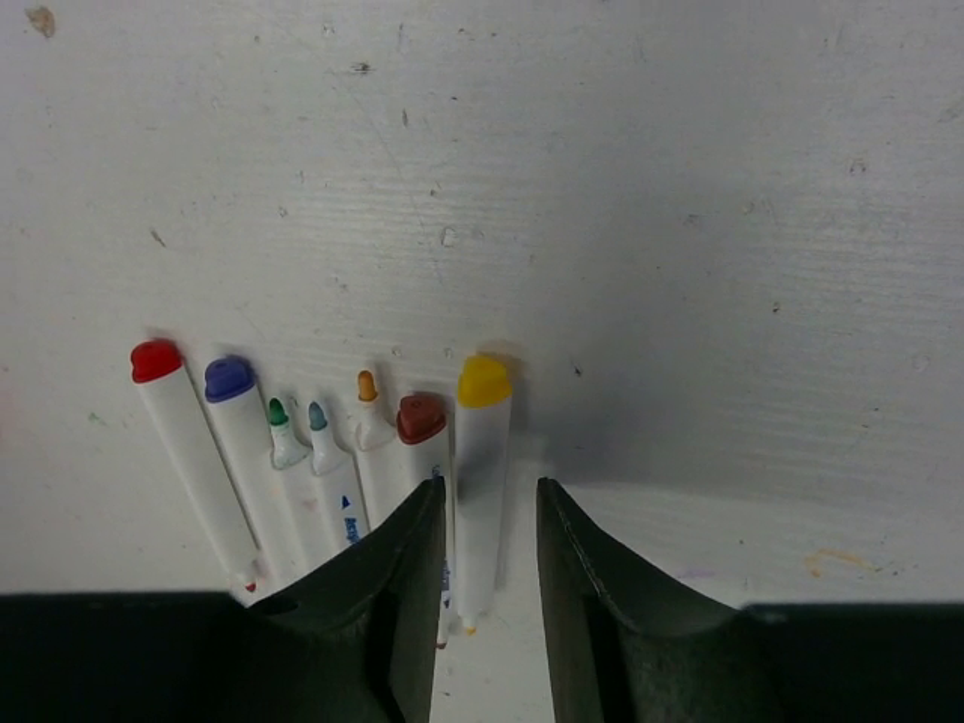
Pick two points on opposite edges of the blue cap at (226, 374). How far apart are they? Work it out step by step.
Actual size ≈ 1.1 cm
Opposite edges: (221, 359), (233, 396)
Apparent size = √((233 - 221)² + (396 - 359)²) = 39 px
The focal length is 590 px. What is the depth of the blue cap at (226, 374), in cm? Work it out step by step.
Distance = focal length · actual size / apparent size = 590 · 1.1 / 39 = 16.6 cm
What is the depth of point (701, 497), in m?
0.144
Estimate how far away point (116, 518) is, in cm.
23.5
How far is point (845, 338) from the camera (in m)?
0.111
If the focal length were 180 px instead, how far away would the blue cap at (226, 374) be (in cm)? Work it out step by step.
Distance = focal length · actual size / apparent size = 180 · 1.1 / 39 = 5.1 cm
